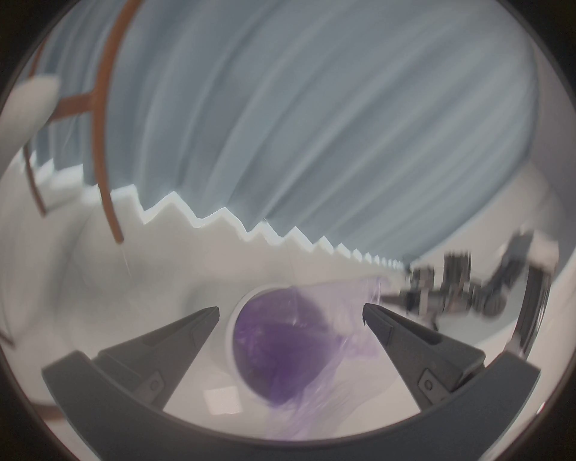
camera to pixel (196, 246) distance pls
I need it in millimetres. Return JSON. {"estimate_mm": 474}
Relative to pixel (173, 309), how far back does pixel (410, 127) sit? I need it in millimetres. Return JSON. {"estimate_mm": 100}
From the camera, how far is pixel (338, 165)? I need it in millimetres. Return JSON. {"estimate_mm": 476}
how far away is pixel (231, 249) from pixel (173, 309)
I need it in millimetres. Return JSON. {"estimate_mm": 286}
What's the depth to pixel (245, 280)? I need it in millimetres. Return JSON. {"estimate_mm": 523}
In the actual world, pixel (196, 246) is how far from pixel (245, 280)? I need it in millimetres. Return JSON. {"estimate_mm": 206}
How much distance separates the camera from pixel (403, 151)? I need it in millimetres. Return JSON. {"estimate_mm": 479}
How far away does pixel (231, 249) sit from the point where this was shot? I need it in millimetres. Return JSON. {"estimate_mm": 559}
